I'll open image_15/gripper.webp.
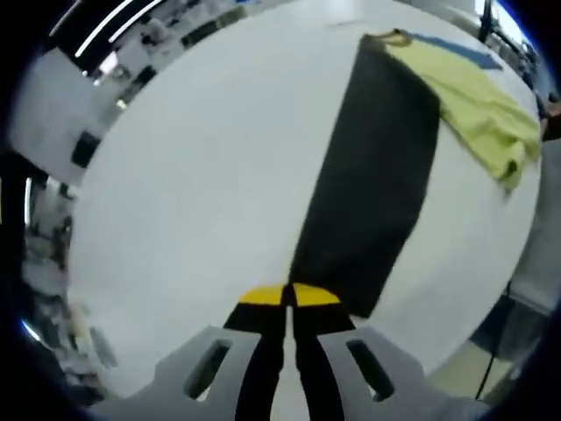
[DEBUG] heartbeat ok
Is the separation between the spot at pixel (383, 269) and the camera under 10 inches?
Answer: Yes
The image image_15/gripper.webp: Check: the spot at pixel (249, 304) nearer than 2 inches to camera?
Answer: No
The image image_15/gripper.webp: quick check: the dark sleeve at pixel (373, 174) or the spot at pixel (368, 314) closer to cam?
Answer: The spot at pixel (368, 314)
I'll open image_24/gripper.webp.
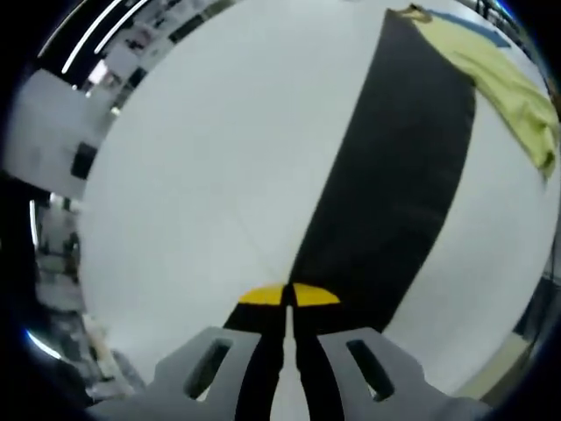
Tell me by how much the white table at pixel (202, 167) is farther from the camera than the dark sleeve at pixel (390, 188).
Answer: 2.9 inches
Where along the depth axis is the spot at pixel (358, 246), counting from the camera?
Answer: 4.9 inches
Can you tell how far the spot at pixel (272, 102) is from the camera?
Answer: 7.2 inches
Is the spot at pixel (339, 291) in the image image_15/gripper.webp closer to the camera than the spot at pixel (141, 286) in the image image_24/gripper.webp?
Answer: Yes
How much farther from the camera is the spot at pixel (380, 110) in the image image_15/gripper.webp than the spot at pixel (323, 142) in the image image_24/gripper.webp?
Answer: 1.4 inches
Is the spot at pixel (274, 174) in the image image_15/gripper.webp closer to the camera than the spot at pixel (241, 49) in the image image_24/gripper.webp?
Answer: Yes
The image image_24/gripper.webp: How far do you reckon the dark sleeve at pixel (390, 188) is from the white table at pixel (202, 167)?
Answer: 7.5 inches
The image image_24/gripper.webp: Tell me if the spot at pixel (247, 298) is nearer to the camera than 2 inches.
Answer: No
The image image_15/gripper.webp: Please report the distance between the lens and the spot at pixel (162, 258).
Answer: 8.2 inches
